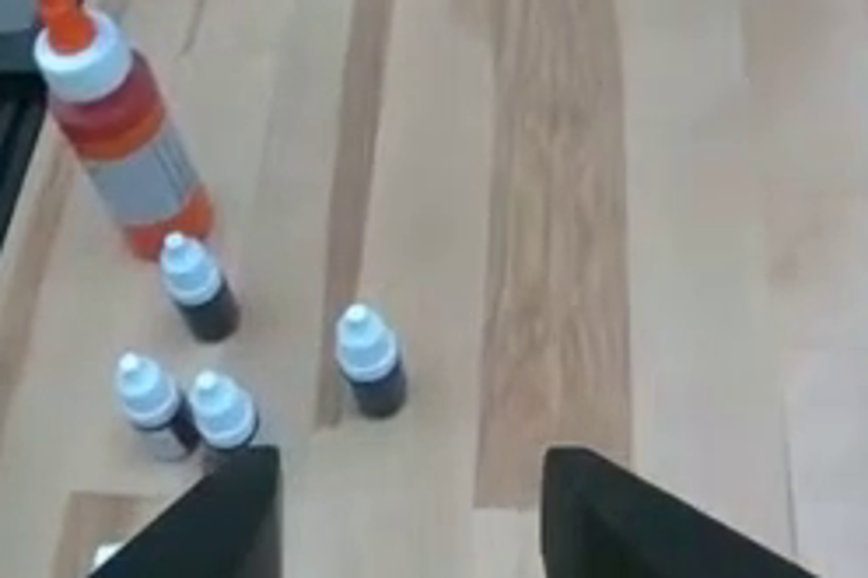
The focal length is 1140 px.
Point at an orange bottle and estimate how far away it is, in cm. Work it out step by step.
Pixel: (103, 89)
Edges: (66, 131), (158, 89)
Size in the image = √((158 - 66)² + (131 - 89)²) = 101 px
Physical size ≈ 3.3 cm
Depth = focal length × physical size / size in the image = 1140 × 3.3 / 101 = 37.2 cm
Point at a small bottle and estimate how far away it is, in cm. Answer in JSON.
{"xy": [197, 281], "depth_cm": 36.8}
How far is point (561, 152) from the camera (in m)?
0.407
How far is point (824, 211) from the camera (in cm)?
37.0
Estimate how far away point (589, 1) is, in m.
0.445
